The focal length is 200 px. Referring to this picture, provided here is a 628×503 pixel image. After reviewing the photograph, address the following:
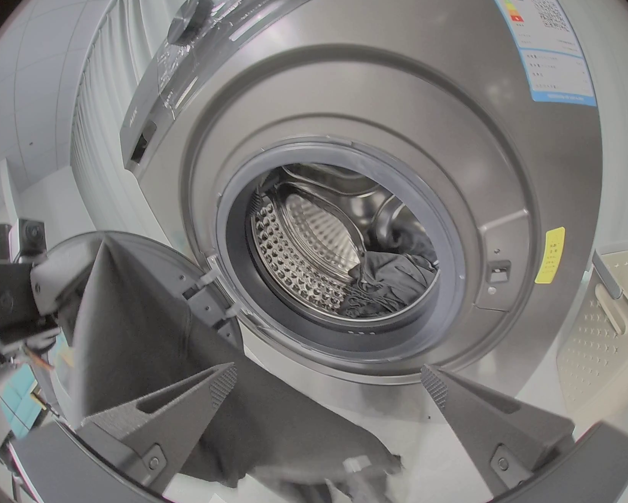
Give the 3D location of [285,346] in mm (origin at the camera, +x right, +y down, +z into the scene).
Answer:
(-58, 189, 367)

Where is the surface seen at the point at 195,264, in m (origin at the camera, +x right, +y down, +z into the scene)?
(-0.206, 0.021, 0.316)

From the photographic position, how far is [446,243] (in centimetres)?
14.6

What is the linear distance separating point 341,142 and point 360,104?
32 mm

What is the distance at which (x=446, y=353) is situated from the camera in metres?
0.206

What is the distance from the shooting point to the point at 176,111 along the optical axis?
17.8cm

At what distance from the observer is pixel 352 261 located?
20.78 inches

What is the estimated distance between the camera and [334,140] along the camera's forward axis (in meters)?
0.146

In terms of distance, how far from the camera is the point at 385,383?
292 millimetres

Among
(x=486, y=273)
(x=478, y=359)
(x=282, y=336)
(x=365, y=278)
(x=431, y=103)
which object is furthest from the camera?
(x=365, y=278)

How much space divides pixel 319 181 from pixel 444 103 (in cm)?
39.5

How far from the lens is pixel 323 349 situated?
0.324 metres

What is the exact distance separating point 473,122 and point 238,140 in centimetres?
20.6

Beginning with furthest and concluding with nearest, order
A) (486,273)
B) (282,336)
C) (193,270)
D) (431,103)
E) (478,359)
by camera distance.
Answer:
1. (282,336)
2. (193,270)
3. (478,359)
4. (486,273)
5. (431,103)

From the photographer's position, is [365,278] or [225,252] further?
[365,278]

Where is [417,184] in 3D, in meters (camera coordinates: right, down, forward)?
(0.078, -0.052, 0.136)

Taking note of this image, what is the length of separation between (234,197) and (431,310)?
0.878 feet

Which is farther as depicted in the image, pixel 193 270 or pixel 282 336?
pixel 282 336

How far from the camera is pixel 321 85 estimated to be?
0.419 ft

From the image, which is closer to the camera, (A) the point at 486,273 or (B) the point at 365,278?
(A) the point at 486,273

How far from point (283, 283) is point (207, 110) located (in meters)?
0.318

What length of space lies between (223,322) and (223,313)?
18 mm

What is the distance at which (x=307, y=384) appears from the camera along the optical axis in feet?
1.502
